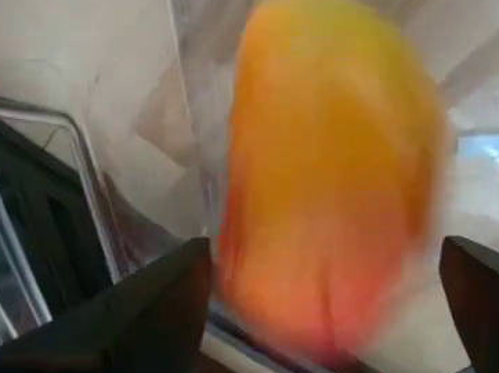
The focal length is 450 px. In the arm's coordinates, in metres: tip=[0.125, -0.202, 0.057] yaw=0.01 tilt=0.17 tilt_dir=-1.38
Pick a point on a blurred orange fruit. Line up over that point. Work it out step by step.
Blurred orange fruit: pixel (325, 166)
Where the gripper would land: (332, 244)
Gap right in the picture ≈ -0.002 m
Gap up in the picture ≈ 0.019 m
Picture right, in the arm's axes = (cos(yaw), sin(yaw)) = (cos(0.01), sin(0.01)) = (1.000, 0.010)
Picture up, in the arm's axes = (-sin(yaw), cos(yaw)) = (-0.010, 1.000)
Move = gap right × picture right + gap up × picture up = -0.002 × (1.000, 0.010) + 0.019 × (-0.010, 1.000) = (-0.002, 0.019) m
Target = tip + move = (0.125, -0.202) + (-0.002, 0.019) = (0.123, -0.183) m
Distance to move = √((-0.002)² + 0.019²) = 0.019 m
Lined up to begin with (within 0.02 m)? 0.019 < 0.02, so yes
